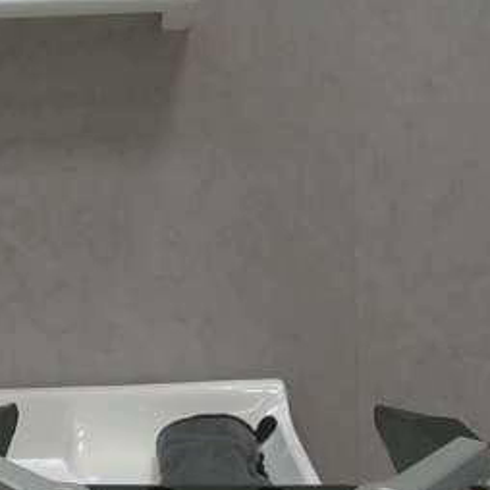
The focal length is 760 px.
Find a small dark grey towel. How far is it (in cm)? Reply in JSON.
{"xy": [201, 448], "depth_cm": 65.4}
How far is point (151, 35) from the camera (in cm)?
76.1
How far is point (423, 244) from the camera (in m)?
0.792
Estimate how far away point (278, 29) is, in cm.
76.4
